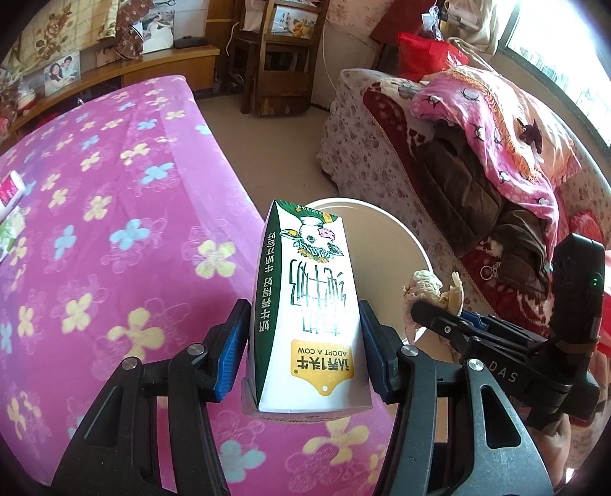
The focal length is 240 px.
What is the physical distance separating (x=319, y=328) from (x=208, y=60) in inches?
55.94

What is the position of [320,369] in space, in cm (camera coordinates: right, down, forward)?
(0.7, 4.5, 8.1)

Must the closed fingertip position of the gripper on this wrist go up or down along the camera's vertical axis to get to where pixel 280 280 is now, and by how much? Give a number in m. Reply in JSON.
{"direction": "up", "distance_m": 0.022}

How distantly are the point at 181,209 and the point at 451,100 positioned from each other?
0.57 m

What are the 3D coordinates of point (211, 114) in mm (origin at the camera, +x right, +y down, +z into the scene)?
(-531, -786, 1134)

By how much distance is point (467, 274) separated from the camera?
0.48 meters

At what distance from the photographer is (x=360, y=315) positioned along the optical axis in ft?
0.34

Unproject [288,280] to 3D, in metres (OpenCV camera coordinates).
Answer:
(-0.006, 0.013, 0.101)

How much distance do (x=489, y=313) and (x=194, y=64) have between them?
5.288ft

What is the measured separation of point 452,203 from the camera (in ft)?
1.49

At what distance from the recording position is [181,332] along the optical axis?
15.2cm

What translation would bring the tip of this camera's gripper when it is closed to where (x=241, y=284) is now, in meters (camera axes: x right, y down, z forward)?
(-0.049, -0.006, 0.056)

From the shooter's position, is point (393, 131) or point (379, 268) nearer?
point (379, 268)

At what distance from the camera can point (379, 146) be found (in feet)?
2.09

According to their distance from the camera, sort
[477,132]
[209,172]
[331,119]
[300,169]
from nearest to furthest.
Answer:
[209,172], [477,132], [331,119], [300,169]

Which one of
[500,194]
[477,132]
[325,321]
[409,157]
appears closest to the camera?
[325,321]

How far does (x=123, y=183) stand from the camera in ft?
0.70

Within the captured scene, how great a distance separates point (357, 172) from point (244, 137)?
62.6 centimetres

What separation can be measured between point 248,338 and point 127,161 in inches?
11.53

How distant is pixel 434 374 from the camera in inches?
2.43

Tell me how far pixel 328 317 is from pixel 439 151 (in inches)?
20.64

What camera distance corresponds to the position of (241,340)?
0.313 feet

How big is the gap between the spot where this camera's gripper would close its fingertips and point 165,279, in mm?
121

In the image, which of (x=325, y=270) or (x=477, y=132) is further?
(x=477, y=132)

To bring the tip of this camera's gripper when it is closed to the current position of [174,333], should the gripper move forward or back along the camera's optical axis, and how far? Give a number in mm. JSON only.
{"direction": "forward", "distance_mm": 20}

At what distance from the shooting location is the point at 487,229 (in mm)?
422
